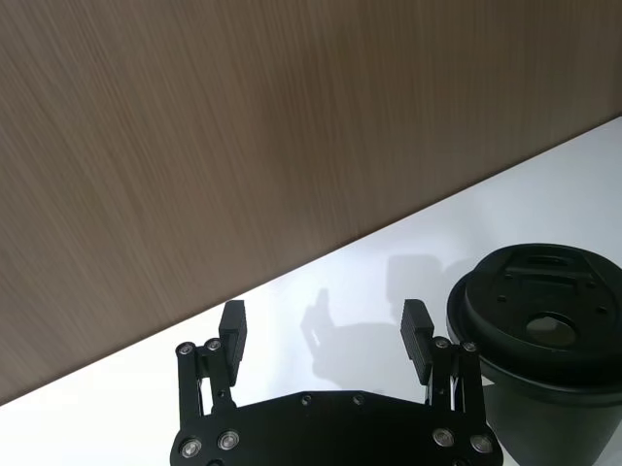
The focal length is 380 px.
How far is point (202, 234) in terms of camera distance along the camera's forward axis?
366 mm

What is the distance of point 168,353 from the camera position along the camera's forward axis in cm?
34.3

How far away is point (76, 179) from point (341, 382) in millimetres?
259

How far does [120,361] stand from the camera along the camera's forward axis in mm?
346

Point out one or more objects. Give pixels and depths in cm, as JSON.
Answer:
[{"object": "cup", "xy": [544, 369], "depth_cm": 14.9}]

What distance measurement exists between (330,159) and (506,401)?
0.283m

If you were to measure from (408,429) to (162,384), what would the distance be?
0.261m

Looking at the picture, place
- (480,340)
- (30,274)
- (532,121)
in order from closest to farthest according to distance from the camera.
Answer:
1. (480,340)
2. (30,274)
3. (532,121)

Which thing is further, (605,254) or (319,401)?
(605,254)

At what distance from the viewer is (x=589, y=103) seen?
555mm

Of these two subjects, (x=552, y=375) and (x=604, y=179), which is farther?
(x=604, y=179)

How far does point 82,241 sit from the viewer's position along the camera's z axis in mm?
319

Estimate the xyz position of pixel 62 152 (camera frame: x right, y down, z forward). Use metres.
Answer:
(-0.189, -0.063, 0.289)

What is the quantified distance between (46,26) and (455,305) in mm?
315

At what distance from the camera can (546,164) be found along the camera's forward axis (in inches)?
19.76

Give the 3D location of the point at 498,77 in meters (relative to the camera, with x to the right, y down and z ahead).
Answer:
(0.227, -0.190, 0.457)

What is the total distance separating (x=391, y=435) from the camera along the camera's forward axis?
0.358 ft

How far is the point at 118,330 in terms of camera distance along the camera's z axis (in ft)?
1.195
